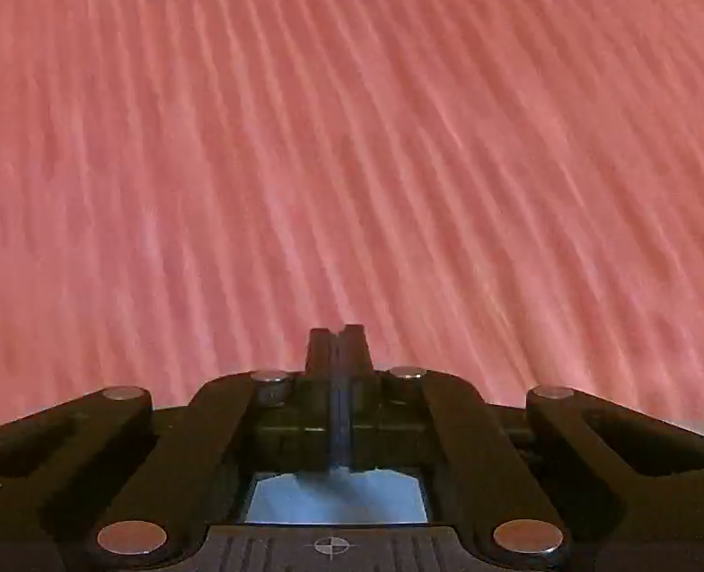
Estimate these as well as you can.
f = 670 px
The spot at (499, 524) vs the spot at (97, 316), which is nearer the lens? -> the spot at (499, 524)
In this photo, does the spot at (232, 271) lie less than 18 inches from the point the shot was taken from? (yes/no) -> yes
am i right that the spot at (128, 417) is further from camera than the spot at (52, 46)
(yes/no) -> no
What's the camera's distance to the spot at (530, 172)? Roughly is fine. Write numbers in words. -> ten inches
More than 4 inches between the camera and the spot at (155, 381)? (yes/no) -> yes
